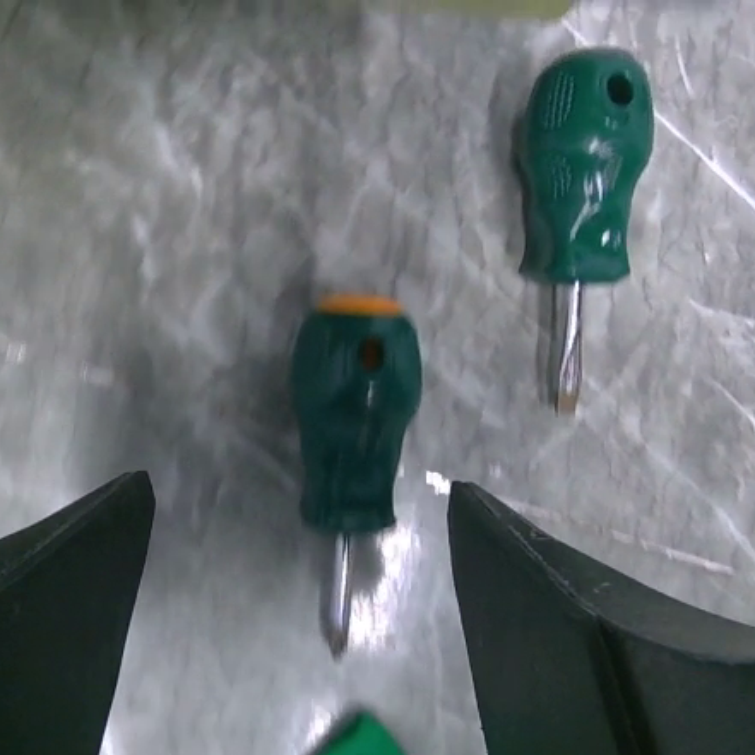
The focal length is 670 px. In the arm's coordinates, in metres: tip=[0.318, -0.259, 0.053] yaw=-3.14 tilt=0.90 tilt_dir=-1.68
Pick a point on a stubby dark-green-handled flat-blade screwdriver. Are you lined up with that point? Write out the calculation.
Stubby dark-green-handled flat-blade screwdriver: at (586, 127)
Where the gripper would land, going straight down: (286, 478)
Gap right in the image ≈ 0.074 m
Gap up in the image ≈ 0.092 m
Image right, in the arm's axes = (cos(yaw), sin(yaw)) = (cos(-3.14), sin(-3.14)) = (-1.000, -0.002)
Image up, in the arm's axes = (-sin(yaw), cos(yaw)) = (0.002, -1.000)
Move = gap right × image right + gap up × image up = 0.074 × (-1.000, -0.002) + 0.092 × (0.002, -1.000) = (-0.074, -0.092) m
New position = tip + move = (0.318, -0.259) + (-0.074, -0.092) = (0.244, -0.351) m
Distance to move = √((-0.074)² + (-0.092)²) = 0.118 m
Lined up (within 0.02 m)? 0.118 ≥ 0.02, so no
